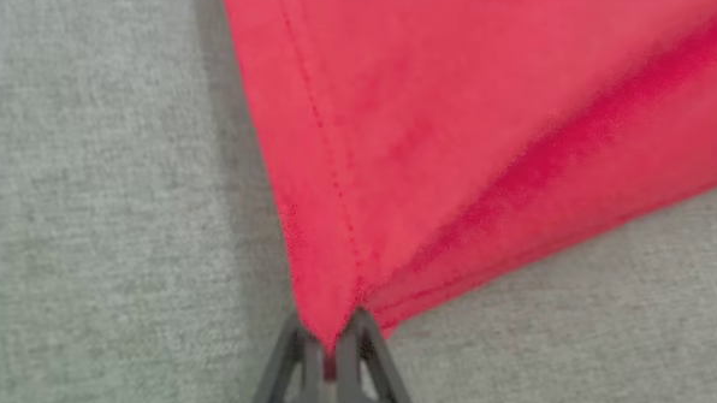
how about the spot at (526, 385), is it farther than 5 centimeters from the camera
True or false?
true

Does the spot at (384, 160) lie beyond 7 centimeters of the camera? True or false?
true

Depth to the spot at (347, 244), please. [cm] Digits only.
10.8

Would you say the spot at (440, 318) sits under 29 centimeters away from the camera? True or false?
true

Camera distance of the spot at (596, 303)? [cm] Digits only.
13.1

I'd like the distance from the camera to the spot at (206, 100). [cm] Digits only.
12.6

